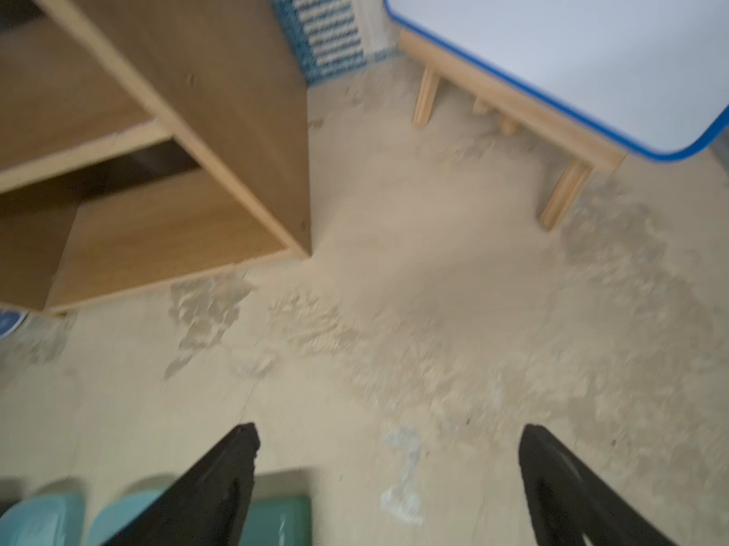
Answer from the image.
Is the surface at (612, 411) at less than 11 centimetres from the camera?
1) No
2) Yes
1
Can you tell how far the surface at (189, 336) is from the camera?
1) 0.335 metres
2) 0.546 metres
1
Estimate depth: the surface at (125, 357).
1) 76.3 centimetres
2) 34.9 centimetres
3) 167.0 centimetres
2
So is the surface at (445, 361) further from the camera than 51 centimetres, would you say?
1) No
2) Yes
1
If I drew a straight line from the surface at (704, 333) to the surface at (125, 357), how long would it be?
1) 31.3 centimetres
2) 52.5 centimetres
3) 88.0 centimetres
2
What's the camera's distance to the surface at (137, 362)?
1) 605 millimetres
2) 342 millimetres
2
